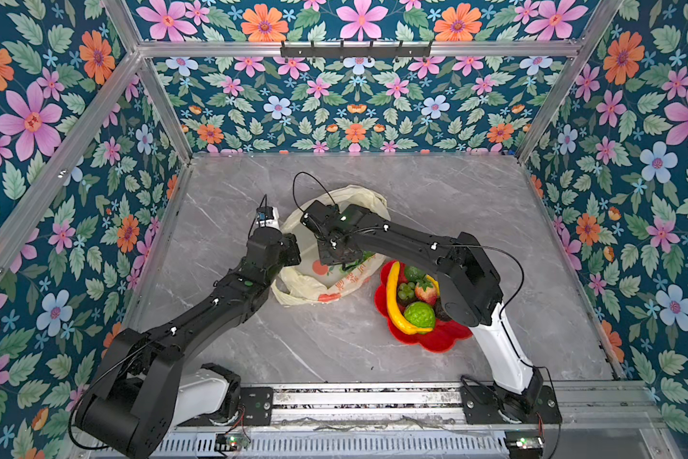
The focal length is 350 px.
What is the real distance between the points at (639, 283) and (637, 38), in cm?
56.0
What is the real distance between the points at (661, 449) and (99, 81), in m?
1.454
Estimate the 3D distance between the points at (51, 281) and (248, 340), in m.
0.427
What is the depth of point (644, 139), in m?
0.788
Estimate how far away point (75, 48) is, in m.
0.762
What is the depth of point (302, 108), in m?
1.121
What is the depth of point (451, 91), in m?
1.084
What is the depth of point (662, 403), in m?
0.745
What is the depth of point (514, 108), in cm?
112.5
